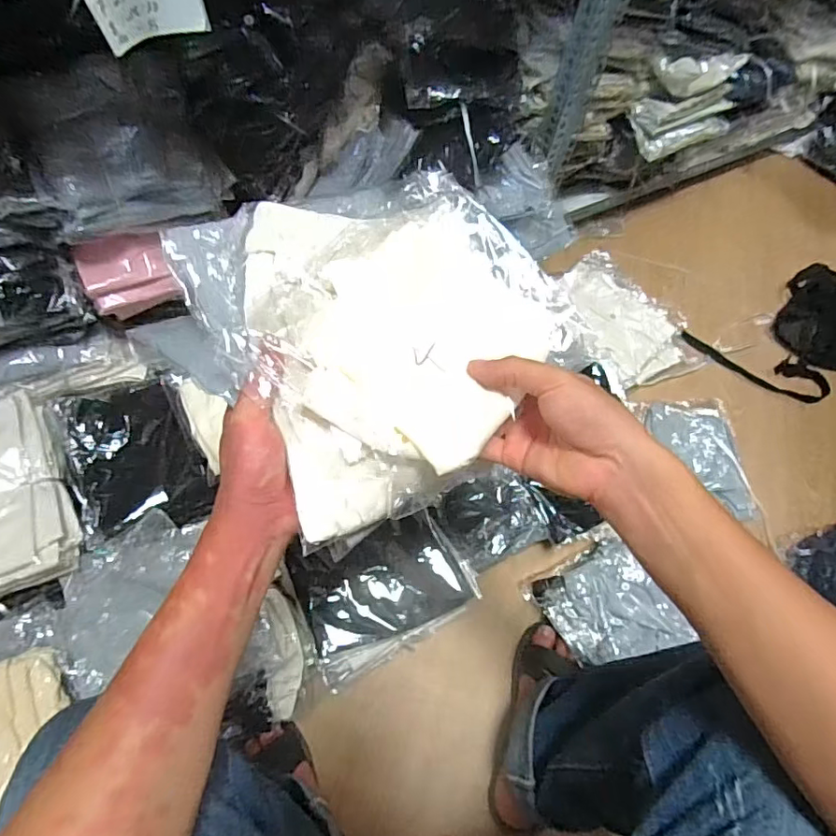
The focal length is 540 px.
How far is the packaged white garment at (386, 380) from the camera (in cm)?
40.1
